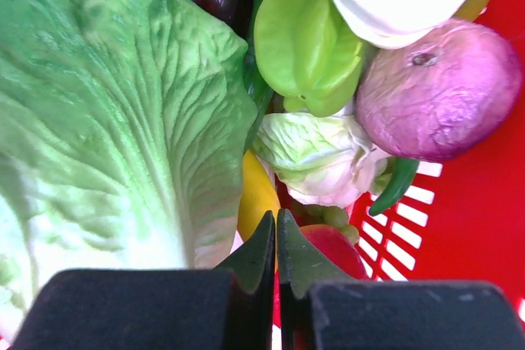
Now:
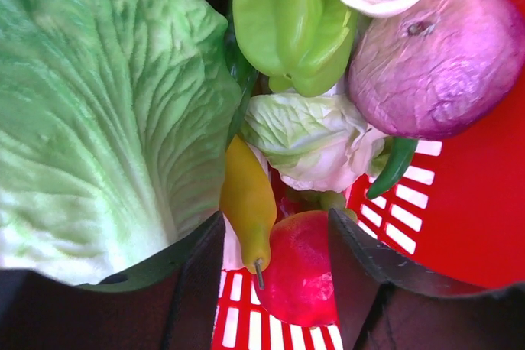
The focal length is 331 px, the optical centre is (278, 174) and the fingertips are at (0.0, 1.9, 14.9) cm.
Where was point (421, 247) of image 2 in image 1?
[420, 264]
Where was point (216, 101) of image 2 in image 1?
[236, 115]
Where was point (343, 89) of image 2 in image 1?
[351, 111]
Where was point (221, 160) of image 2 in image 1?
[238, 171]
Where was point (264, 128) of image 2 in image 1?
[276, 143]
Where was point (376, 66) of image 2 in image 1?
[383, 92]
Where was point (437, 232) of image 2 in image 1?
[436, 249]
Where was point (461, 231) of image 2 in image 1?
[458, 249]
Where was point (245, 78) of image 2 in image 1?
[261, 97]
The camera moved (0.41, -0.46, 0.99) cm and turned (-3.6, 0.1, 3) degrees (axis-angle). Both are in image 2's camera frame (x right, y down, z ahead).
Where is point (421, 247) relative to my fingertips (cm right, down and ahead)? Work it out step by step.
Match in image 1: (420, 264)
Lens distortion: small, but there's too little parallax to triangulate reliably
Estimated depth ≈ 19.4 cm
Right of the camera = (x - centre x) × depth / focal length = (421 - 278) × 19.4 / 331 = 8.4 cm
Down from the camera = (y - centre y) × depth / focal length = (247 - 174) × 19.4 / 331 = 4.3 cm
From the fingertips = (right, down, depth) - fingertips = (8.4, 4.3, 19.4) - (0.0, 1.9, 14.9) = (8.4, 2.4, 4.5) cm
If I closed now, would that point be between the fingertips? no
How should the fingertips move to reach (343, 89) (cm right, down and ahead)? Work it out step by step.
Match in image 1: (351, 111)
Lens distortion: small
With the camera's turn undone = (351, 111) rotated by (3.6, -0.1, -3) degrees = (347, 85)
Disparity in x = 347 - 343 = 4 px, too small to triangulate
Estimated depth ≈ 17.3 cm
Right of the camera = (x - centre x) × depth / focal length = (343 - 278) × 17.3 / 331 = 3.4 cm
Down from the camera = (y - centre y) × depth / focal length = (89 - 174) × 17.3 / 331 = -4.4 cm
From the fingertips = (right, down, depth) - fingertips = (3.4, -4.4, 17.3) - (0.0, 1.9, 14.9) = (3.4, -6.3, 2.4) cm
If I closed now, would that point be between the fingertips? no
